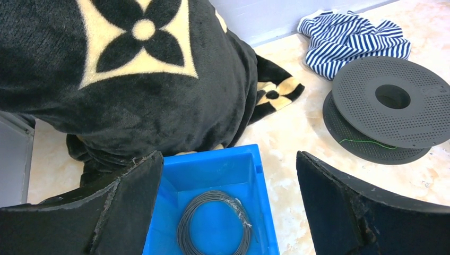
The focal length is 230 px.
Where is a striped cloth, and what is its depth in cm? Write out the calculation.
Location: (347, 39)
Opposite edges: (307, 50), (397, 26)
Size in pixels = √((397 − 307)² + (50 − 26)²) = 93 px
Real size ≈ 22.3 cm
Distance from the camera = focal length × real size ÷ size in pixels = 230 × 22.3 ÷ 93 = 55.2 cm
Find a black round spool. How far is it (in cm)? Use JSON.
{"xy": [391, 95], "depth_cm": 41.8}
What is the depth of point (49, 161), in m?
0.450
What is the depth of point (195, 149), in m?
0.377
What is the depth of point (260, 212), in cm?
27.4
